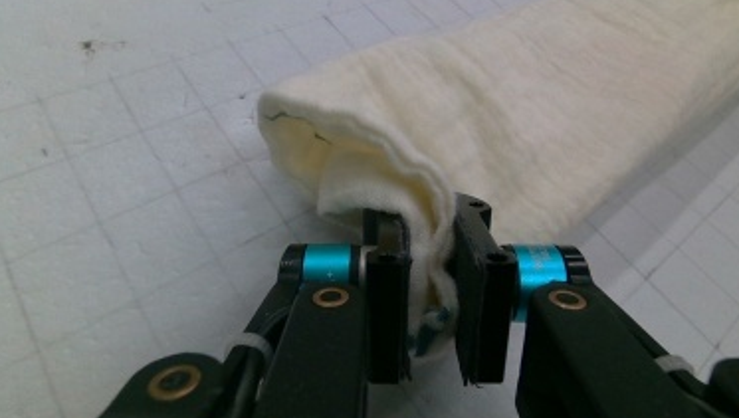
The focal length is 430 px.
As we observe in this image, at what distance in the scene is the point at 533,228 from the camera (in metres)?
0.106

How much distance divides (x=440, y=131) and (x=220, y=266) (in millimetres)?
64

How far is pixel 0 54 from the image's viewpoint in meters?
0.135

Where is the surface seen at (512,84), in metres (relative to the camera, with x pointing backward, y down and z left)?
(-0.131, -0.039, -0.044)

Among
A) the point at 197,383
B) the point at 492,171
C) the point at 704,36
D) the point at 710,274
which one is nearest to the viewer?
the point at 197,383

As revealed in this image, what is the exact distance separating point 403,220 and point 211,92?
8.7 centimetres

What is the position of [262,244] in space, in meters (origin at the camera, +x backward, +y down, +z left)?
(-0.114, 0.009, 0.028)

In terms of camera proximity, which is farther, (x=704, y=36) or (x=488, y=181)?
(x=704, y=36)

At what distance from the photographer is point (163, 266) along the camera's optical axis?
10.7 centimetres

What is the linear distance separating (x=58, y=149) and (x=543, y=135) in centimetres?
13.6

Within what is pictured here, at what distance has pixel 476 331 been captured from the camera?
77 mm

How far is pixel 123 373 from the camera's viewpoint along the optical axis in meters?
0.093

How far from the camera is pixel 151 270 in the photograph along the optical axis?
0.346ft

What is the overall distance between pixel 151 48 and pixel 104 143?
4.2cm

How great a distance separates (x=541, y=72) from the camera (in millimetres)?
143

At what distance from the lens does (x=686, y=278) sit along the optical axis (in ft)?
0.421

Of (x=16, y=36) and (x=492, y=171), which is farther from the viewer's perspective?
(x=16, y=36)

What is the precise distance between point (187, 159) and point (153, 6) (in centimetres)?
7.3

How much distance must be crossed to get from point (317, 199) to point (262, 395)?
2.09 inches

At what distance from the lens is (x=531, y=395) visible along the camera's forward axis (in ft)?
0.230

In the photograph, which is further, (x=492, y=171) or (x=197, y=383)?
(x=492, y=171)

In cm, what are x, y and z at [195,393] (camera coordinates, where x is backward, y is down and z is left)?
(-5.3, 2.3, 2.1)

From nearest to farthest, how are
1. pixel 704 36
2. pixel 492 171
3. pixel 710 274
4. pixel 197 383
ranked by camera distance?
pixel 197 383 < pixel 492 171 < pixel 710 274 < pixel 704 36
